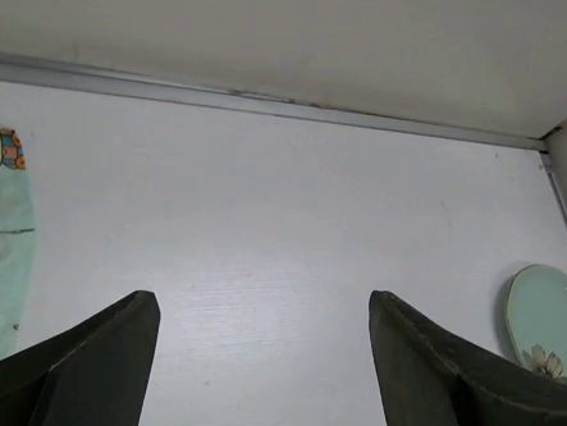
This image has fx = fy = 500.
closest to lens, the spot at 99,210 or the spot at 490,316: The spot at 99,210.
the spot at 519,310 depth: 28 inches.
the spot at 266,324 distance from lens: 21 inches.
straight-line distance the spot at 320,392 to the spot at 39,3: 19 inches.
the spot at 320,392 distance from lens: 21 inches.
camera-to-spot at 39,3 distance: 20 inches.
